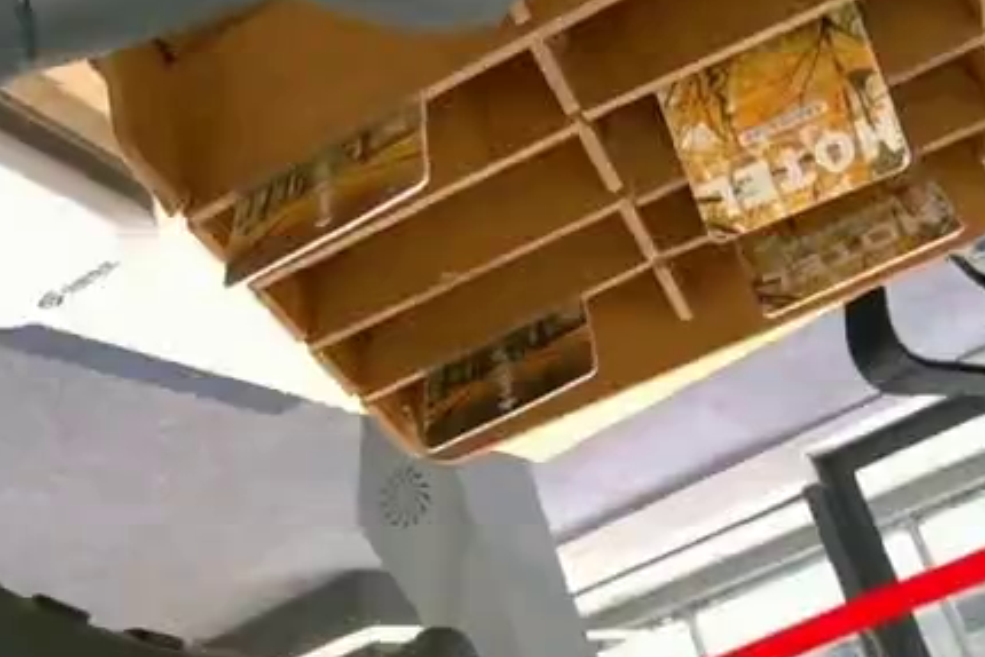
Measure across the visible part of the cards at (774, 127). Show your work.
True size ≈ 5.4 cm
Opposite edges: (682, 164), (884, 84)
Size in the image = √((884 - 682)² + (164 - 84)²) = 217 px
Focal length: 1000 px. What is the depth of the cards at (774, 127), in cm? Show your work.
Depth = focal length · true size / size in the image = 1000 · 5.4 / 217 = 24.9 cm
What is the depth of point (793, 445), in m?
3.52
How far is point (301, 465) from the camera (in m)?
2.36
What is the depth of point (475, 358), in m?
0.30
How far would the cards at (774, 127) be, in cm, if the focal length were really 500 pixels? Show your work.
Depth = focal length · true size / size in the image = 500 · 5.4 / 217 = 12.4 cm
